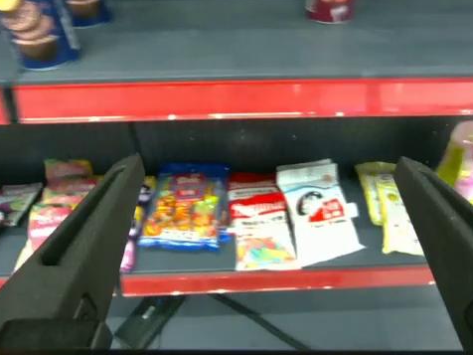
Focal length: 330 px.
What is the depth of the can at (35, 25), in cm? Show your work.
True size ≈ 6.6 cm
Edge pixels: (8, 36), (68, 14)
Size in the image = √((68 − 8)² + (36 − 14)²) = 64 px
Distance from the camera = focal length × true size / size in the image = 330 × 6.6 / 64 = 34.0 cm
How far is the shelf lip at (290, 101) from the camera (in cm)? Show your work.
True size ≈ 3.9 cm
Edge pixels: (290, 80), (290, 117)
Size in the image = 117 − 80 = 37 px
Distance from the camera = focal length × true size / size in the image = 330 × 3.9 / 37 = 34.8 cm
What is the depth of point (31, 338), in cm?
6.1
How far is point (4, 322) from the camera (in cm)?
6.4
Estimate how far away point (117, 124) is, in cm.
74.3
